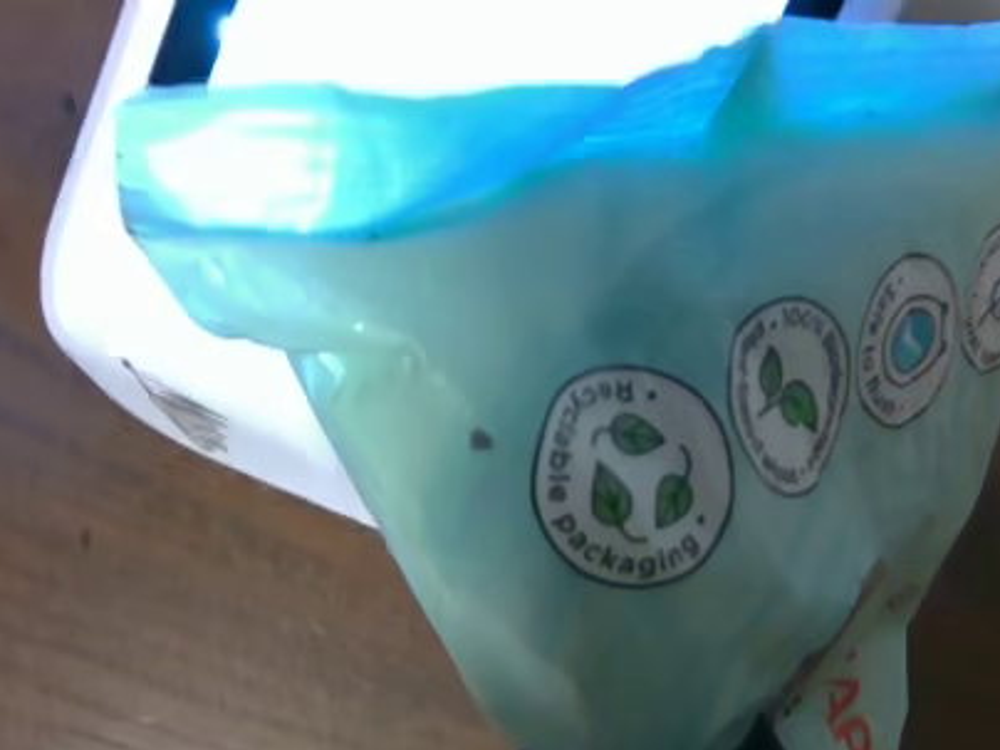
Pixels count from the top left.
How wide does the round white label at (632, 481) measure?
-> 0.7 inches
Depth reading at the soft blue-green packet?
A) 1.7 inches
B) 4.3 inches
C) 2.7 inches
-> C
